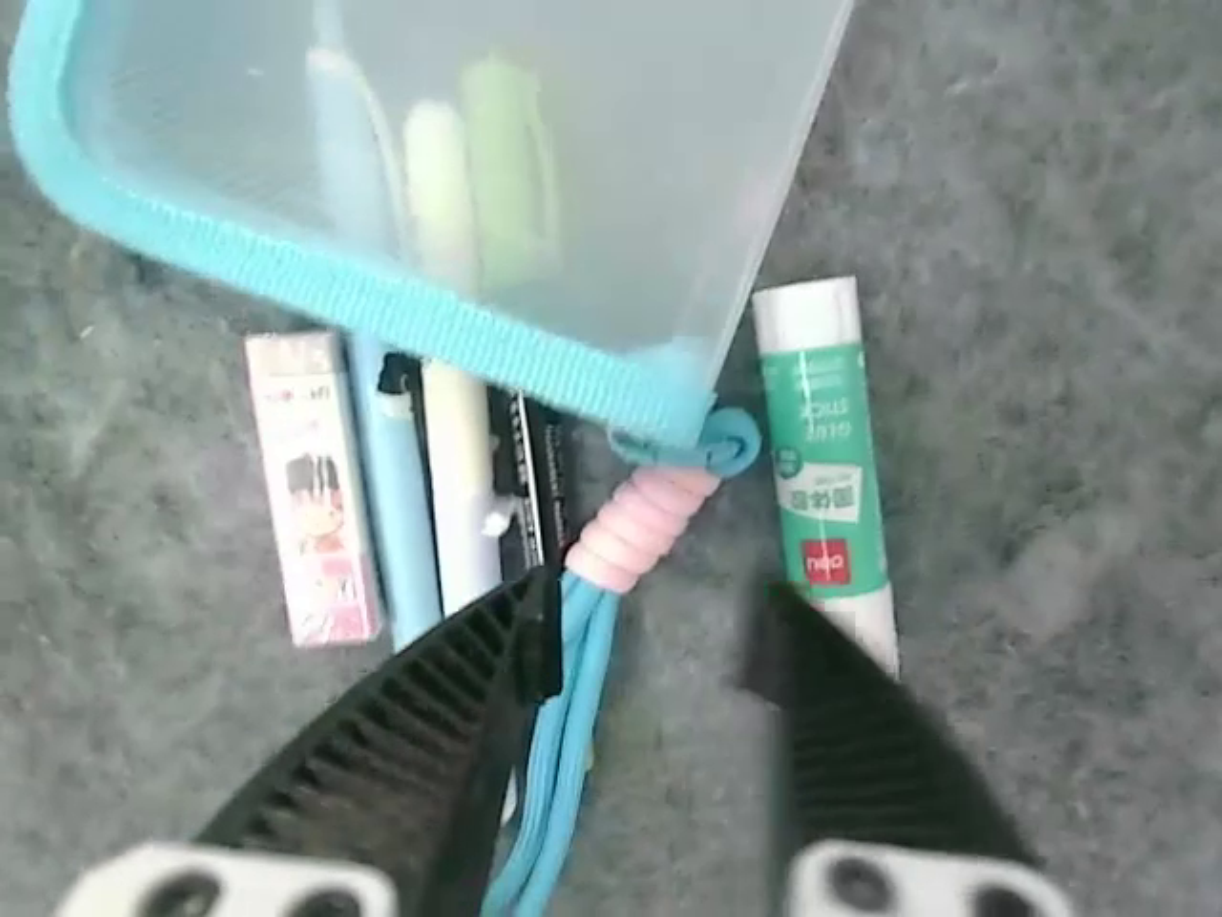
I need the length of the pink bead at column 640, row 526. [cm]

Approximately 3.0 centimetres.

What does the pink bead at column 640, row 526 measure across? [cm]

Maybe 1.6 centimetres.

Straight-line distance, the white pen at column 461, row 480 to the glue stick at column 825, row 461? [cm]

Just about 7.3 centimetres.

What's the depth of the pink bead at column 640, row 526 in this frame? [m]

Estimated at 0.170 metres.

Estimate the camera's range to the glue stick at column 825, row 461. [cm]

Its depth is about 17.1 centimetres.

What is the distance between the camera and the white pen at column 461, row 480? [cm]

About 17.5 centimetres.

